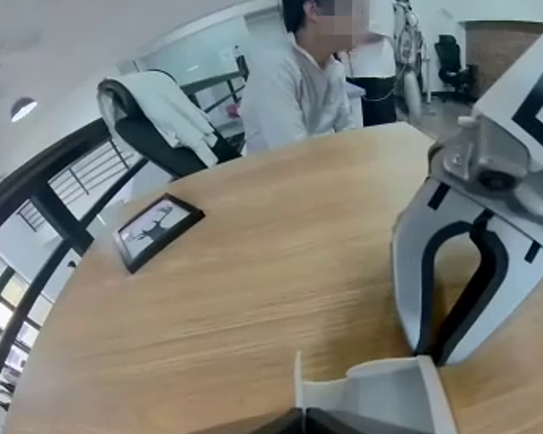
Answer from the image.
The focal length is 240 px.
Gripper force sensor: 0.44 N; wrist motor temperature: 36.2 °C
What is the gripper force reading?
0.44 N
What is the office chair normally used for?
It is normally used for sitting on, usually at a desk.
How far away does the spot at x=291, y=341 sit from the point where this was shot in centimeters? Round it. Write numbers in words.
seventeen centimetres
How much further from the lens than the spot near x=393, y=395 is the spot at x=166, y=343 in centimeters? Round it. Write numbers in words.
ten centimetres
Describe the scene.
A wooden table holds a framed picture of an antlered animal, with a white and black gripper on the right and a white piece at the bottom edge. Behind the table are people in white tops and a dark chair with a pale garment draped over it. A black railing runs along the left side, and another office chair stands in the background.
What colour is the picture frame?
The picture frame is black.
